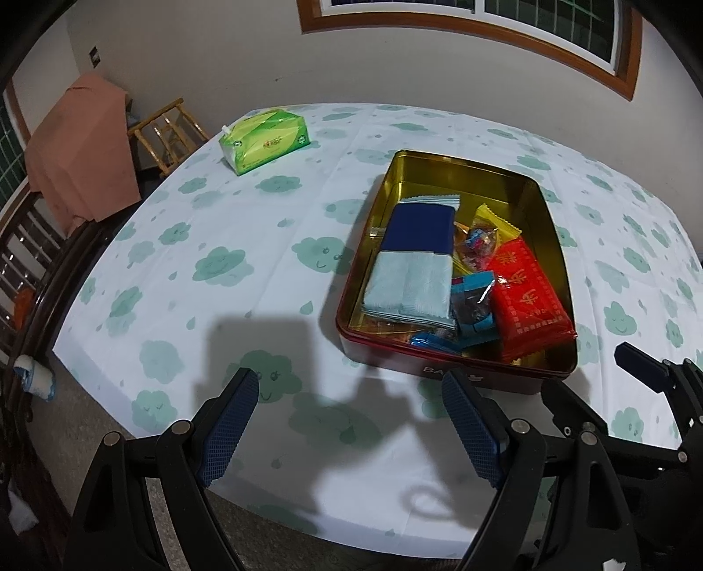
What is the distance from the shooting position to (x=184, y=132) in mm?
1252

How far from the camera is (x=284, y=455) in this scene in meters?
0.170

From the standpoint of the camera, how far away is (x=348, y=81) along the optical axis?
94.5cm

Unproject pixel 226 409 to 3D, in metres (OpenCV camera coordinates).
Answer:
(-0.042, 0.038, 0.080)

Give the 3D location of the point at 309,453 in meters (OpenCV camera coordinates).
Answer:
(-0.029, 0.110, 0.170)

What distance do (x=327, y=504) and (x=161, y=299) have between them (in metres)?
0.271

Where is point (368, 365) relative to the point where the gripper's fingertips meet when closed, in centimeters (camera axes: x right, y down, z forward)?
(1.4, 1.6, 7.2)

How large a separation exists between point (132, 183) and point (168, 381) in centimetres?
204.1

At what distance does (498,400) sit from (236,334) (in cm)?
22.6

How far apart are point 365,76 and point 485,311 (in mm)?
1240

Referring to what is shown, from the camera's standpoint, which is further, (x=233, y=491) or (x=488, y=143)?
(x=488, y=143)

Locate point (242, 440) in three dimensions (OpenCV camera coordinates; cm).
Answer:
(-8.3, 10.9, 17.6)

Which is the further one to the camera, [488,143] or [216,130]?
[216,130]

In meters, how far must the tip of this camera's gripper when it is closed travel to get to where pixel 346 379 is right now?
0.073

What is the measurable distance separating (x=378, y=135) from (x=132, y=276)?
1.462ft

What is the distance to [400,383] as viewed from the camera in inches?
7.57

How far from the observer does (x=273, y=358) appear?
8.35 inches

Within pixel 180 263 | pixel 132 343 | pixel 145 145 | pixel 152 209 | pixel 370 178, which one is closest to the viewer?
pixel 132 343

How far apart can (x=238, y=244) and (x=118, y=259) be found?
24.5 cm

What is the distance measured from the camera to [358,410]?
185 millimetres

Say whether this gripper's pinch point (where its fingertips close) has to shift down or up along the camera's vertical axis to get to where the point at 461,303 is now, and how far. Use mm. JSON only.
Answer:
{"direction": "up", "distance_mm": 31}

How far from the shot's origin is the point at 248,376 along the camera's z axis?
100 mm

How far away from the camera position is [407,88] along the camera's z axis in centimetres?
90.9

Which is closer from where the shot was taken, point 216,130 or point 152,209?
point 152,209

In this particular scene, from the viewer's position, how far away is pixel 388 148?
14.77 inches

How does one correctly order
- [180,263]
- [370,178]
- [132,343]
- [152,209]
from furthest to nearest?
1. [152,209]
2. [370,178]
3. [180,263]
4. [132,343]

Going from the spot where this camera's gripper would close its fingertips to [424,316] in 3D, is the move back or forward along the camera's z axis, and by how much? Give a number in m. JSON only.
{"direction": "forward", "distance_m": 0.021}
